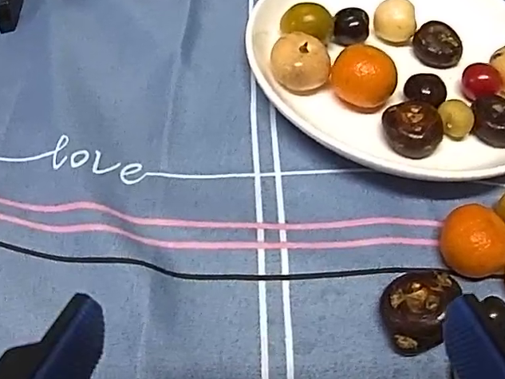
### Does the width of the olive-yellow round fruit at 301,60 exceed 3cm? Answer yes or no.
yes

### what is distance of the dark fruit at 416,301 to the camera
24.4cm

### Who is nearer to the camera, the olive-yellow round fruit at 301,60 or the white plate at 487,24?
the olive-yellow round fruit

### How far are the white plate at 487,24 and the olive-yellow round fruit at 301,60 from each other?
19.6cm

